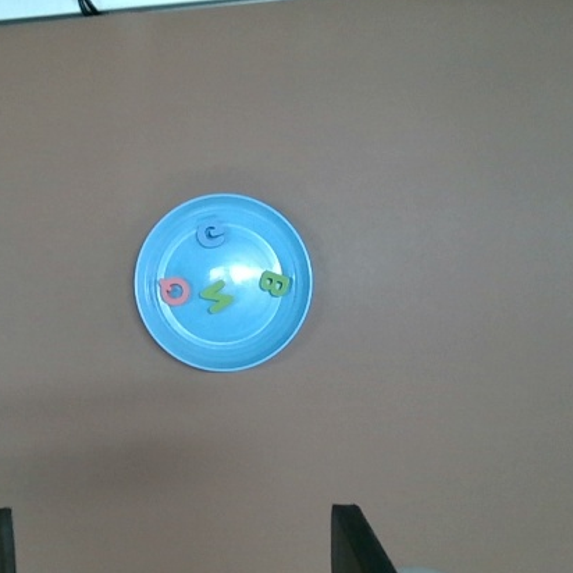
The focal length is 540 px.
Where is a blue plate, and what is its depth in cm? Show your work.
Position in the image: (224, 271)
Edge pixels: (135, 283), (312, 283)
Span in pixels = 312 − 135 = 177 px
Real span ≈ 20.0 cm
Distance from the camera = focal length × real span / span in pixels = 540 × 20.0 / 177 = 61.0 cm
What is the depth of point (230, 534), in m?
0.620
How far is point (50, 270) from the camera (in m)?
0.632
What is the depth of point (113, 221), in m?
0.631
